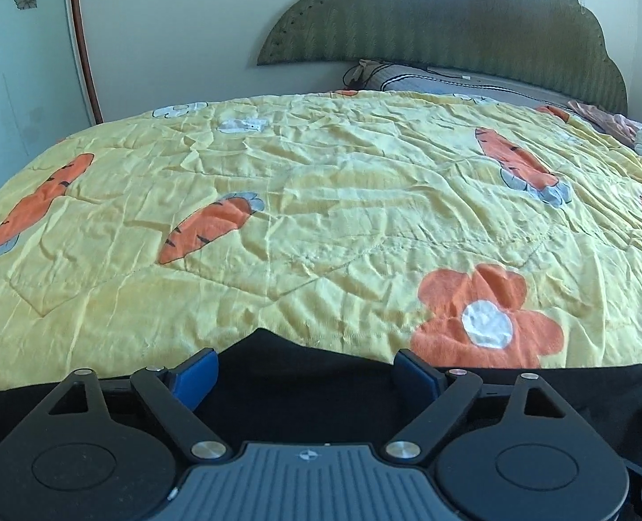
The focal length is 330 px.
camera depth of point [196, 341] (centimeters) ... 16
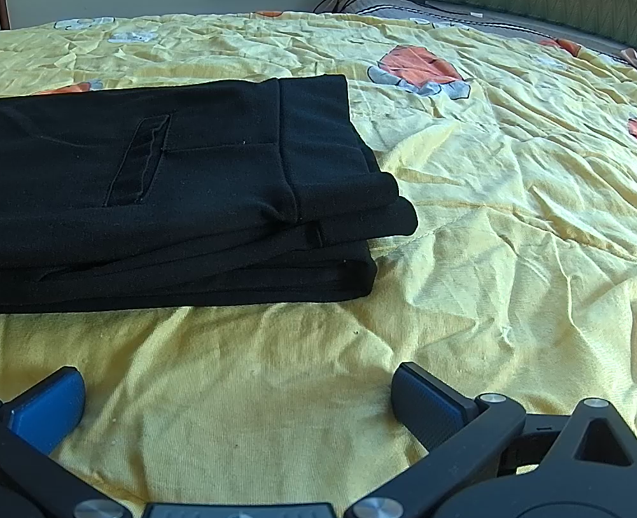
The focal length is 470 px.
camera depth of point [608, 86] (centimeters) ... 53
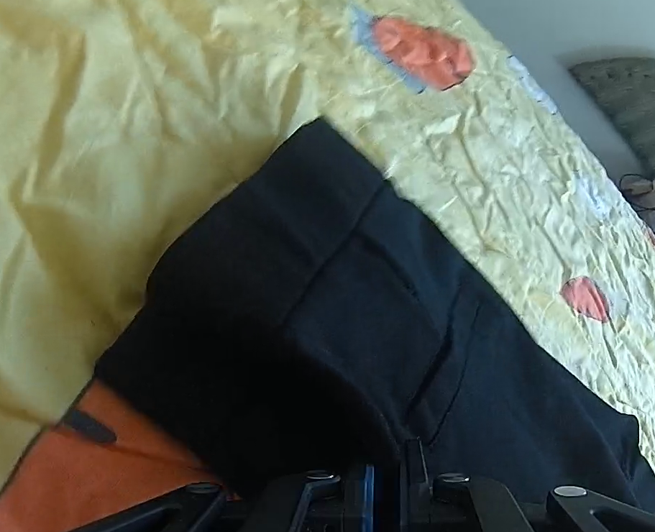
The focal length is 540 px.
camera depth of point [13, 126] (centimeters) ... 17
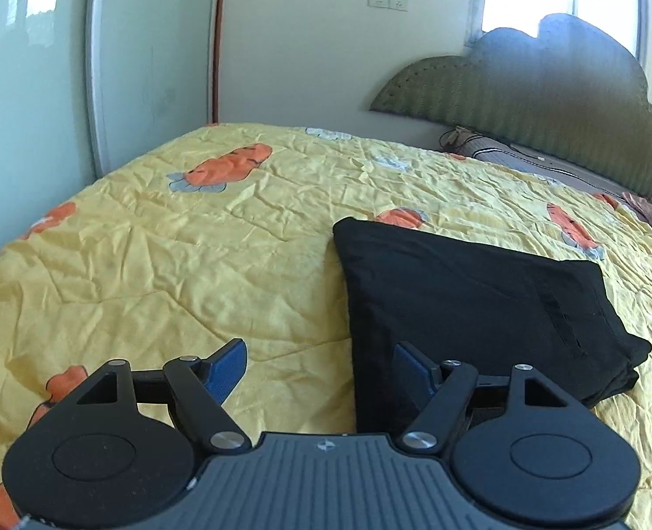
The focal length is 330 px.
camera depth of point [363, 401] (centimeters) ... 16
